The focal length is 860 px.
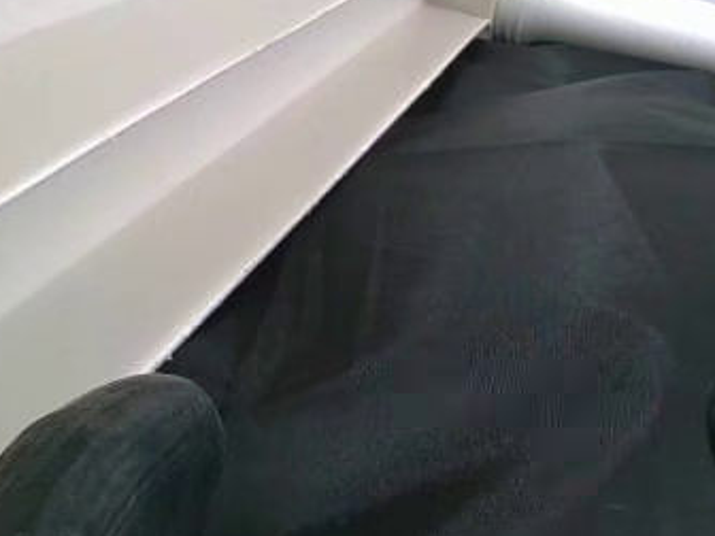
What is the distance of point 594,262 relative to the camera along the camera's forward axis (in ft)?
0.847

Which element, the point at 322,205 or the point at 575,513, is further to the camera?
the point at 322,205

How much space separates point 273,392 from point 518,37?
301mm

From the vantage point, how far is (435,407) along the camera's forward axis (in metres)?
0.192

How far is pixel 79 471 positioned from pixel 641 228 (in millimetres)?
243

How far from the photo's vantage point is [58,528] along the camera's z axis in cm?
6.6

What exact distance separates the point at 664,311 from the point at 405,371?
0.277ft

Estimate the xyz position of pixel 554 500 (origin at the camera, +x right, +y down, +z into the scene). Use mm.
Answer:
(40, 47, 169)

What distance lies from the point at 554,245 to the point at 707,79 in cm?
20.6

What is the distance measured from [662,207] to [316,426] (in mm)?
172

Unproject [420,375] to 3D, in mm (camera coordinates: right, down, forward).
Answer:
(15, 26, 202)

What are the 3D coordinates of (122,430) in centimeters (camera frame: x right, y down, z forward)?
(-2.1, 1.5, 7.7)

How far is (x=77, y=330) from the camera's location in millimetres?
192

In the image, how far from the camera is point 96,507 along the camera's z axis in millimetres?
69

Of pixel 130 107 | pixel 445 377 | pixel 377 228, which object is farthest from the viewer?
pixel 377 228

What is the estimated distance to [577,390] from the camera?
20.2 cm

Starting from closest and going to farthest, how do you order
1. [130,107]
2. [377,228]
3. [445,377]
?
[130,107] → [445,377] → [377,228]

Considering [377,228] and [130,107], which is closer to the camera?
[130,107]

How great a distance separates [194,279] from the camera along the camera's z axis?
0.706 ft

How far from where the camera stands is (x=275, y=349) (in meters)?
0.209

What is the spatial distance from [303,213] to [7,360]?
0.095 metres

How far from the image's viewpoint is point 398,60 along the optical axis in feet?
1.183

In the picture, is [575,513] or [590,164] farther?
[590,164]
